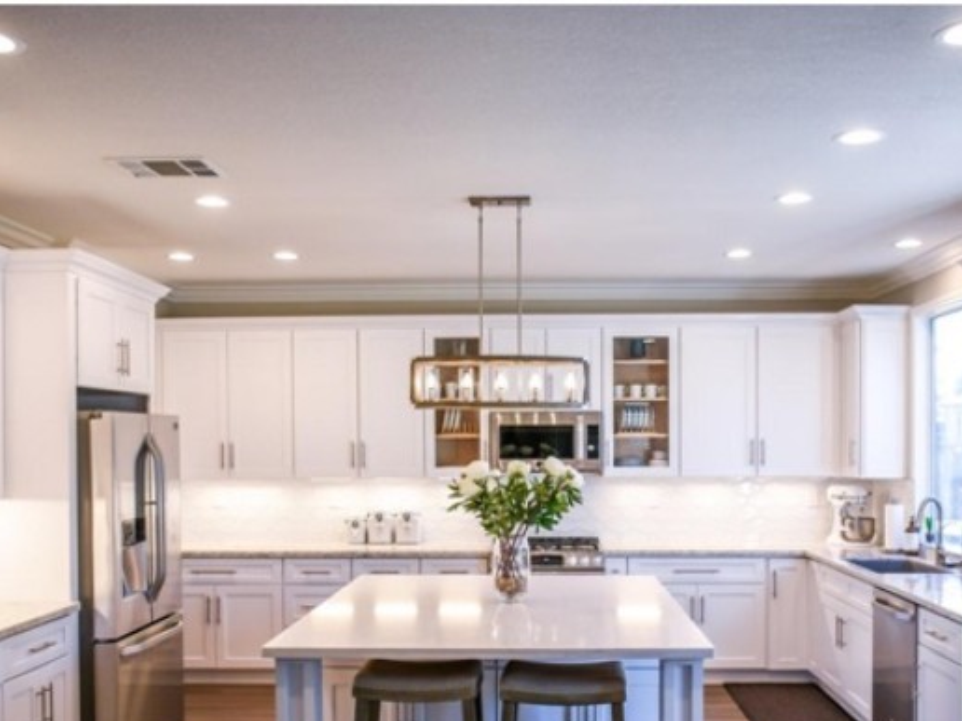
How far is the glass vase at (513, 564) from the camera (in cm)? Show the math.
Endpoints: (513, 537), (512, 600)
Physical size ~ 26.7 cm
Size in pixels = sqrt((513 - 512)**2 + (600 - 537)**2) = 63 px
Focal length ~ 890 px
Depth = focal length * physical size / size in pixels = 890 * 26.7 / 63 = 377.2 cm
